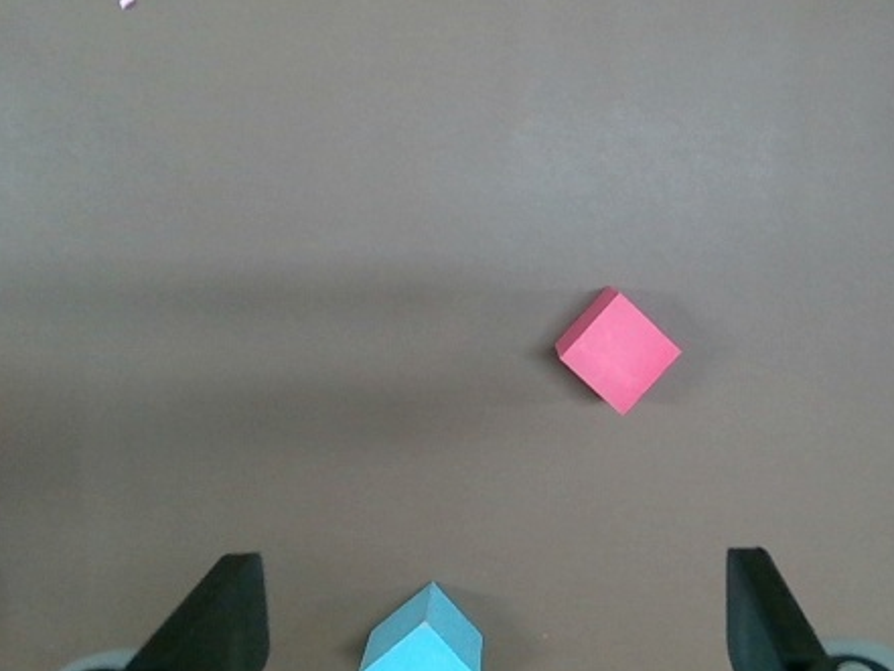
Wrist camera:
(1) Does the hand's line of travel pass the pale pink block at column 611, row 347 at a distance of 3 cm or less? Write 1 for yes and 0 for no.
Solution: 0
(2) The light blue block at column 420, row 665 left of the gripper? Write 1 for yes and 0 for no.
Solution: 1
(3) What forward advance puts the fingertips level with the light blue block at column 420, row 665? Tell me briefly.
Solution: 34.5 cm ahead.
(4) Camera-to-pale pink block at column 611, row 347 range? Answer in a sentence.
Solution: The pale pink block at column 611, row 347 sits about 52.5 cm away.
(5) In the gripper's own coordinates, how far up or down is the light blue block at column 420, row 665 from its approach axis? Tell me briefly.
Solution: Should be 25.0 cm down.
